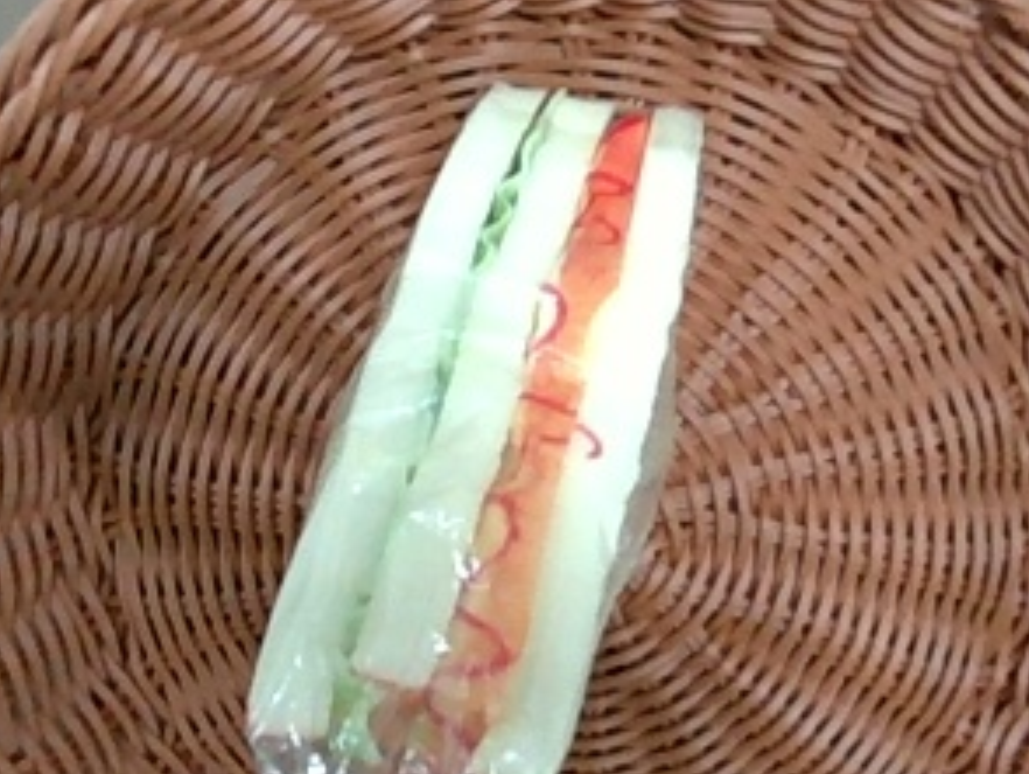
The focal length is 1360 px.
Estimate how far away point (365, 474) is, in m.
0.217
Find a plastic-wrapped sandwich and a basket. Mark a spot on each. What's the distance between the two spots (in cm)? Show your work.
Plastic-wrapped sandwich: pixel (474, 537), depth ~ 21.1 cm
Basket: pixel (964, 614), depth ~ 30.4 cm
Gap across the image ~ 11.0 cm
Depth gap = 30.4 - 21.1 = 9.3 cm
Total distance = sqrt(gap across the image**2 + depth gap**2) = sqrt(11.0**2 + 9.3**2) = 14.4 cm
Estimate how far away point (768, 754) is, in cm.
31.1
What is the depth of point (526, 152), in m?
0.264
